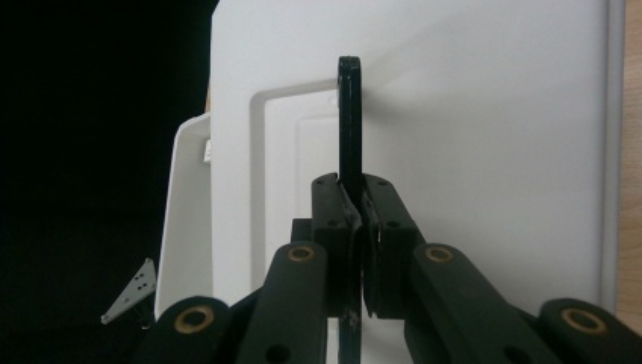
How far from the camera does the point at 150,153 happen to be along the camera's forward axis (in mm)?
1190

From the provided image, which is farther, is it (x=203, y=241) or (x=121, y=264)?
(x=121, y=264)

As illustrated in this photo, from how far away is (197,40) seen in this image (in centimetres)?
127.1

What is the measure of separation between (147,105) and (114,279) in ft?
2.01

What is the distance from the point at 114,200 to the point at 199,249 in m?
0.90

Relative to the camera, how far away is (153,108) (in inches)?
46.66

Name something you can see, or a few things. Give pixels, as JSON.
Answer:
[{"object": "thin handle", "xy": [349, 129]}]

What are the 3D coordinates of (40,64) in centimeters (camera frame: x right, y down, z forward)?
(-84.3, -35.2, 98.3)

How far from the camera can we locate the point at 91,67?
1.06 m

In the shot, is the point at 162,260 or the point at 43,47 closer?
the point at 162,260

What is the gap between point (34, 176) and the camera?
0.99 metres

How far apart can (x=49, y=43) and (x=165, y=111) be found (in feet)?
1.22

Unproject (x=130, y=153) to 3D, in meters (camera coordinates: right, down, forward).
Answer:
(-0.665, -0.097, 1.150)

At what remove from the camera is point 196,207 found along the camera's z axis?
415 millimetres

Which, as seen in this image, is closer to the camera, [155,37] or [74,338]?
[74,338]

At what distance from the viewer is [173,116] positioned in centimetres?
122.8

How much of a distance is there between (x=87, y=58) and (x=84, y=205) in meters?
0.47

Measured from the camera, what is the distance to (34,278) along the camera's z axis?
0.97 m
